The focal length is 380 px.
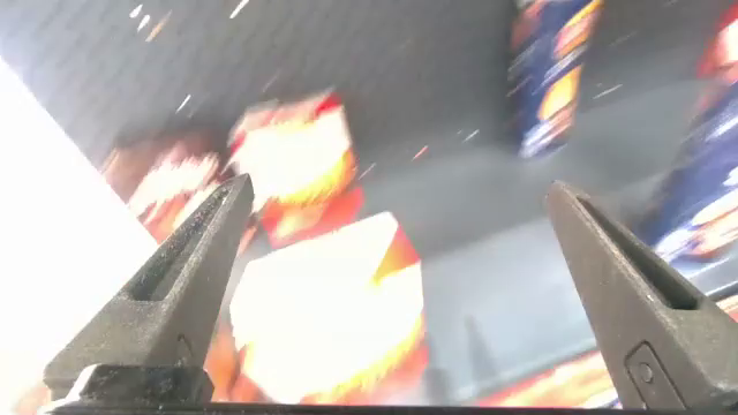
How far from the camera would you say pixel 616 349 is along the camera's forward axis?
0.283ft

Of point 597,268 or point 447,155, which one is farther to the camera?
point 447,155

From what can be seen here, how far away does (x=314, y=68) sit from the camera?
0.39 m

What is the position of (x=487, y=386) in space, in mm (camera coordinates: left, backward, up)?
(-92, -290, -133)

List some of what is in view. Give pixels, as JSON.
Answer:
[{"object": "blurred wafer box", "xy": [323, 311]}]

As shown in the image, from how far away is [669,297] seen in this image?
0.259 feet

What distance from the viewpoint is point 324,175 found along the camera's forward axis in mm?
445

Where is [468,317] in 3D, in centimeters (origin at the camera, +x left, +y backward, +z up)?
(-8.9, -33.3, -9.2)

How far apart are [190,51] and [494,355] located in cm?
38.4

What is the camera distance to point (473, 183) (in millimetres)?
457

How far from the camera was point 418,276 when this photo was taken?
14.62 inches

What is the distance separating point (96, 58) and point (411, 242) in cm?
34.4

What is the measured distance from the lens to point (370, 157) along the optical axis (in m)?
0.47

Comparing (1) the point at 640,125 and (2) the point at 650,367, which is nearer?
(2) the point at 650,367

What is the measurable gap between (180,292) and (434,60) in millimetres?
402

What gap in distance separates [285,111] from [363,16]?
12.5 cm

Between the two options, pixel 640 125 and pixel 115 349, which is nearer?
pixel 115 349

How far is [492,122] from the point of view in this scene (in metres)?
0.49
